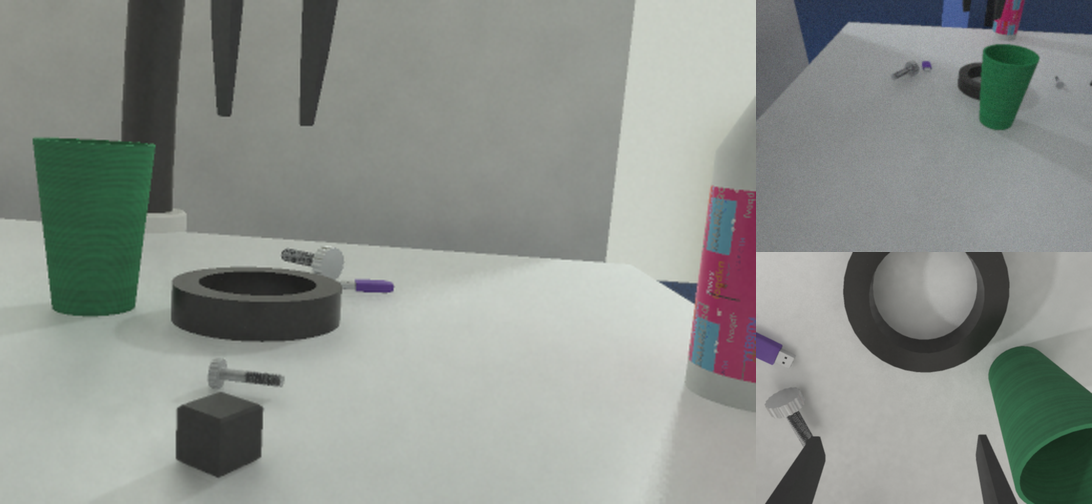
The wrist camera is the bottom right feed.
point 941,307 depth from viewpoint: 8.5 inches
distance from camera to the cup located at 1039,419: 6.1 inches
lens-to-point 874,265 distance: 6.9 inches
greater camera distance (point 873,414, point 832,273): point 873,414
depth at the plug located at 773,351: 8.7 inches
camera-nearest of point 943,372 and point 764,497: point 943,372
